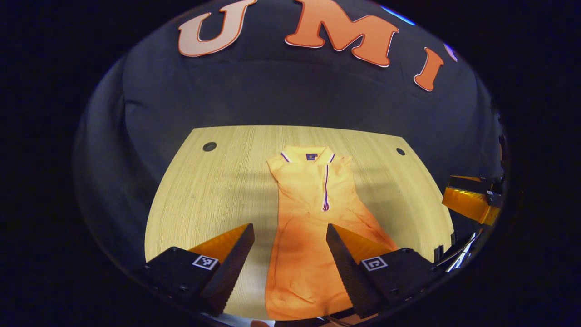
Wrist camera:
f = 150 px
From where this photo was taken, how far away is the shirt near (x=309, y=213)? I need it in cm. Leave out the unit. 34.5
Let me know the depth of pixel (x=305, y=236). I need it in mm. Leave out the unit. 302
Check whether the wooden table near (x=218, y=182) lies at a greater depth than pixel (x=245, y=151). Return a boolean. False
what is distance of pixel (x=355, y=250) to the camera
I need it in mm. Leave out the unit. 90
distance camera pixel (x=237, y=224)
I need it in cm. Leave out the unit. 31.2
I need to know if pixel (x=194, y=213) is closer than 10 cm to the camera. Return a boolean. False
